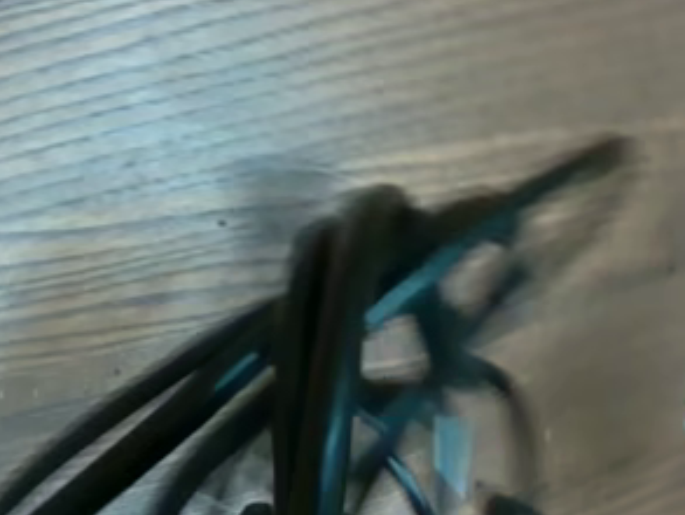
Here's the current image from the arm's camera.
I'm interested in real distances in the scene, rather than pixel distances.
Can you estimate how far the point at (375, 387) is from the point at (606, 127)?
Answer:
roughly 16.6 cm
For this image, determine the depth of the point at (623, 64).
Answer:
roughly 37.0 cm
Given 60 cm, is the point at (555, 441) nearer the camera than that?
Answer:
yep
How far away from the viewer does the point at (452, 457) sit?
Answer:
roughly 34.8 cm
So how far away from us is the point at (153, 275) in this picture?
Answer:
roughly 30.7 cm
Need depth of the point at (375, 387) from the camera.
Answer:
roughly 33.7 cm
